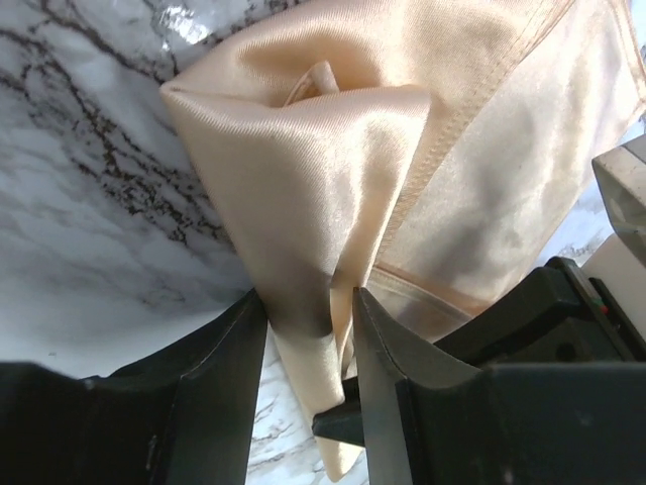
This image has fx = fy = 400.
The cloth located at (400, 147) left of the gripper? nope
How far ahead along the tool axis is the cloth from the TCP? The along-axis distance from the fingertips to the cloth works out to 1.7cm.
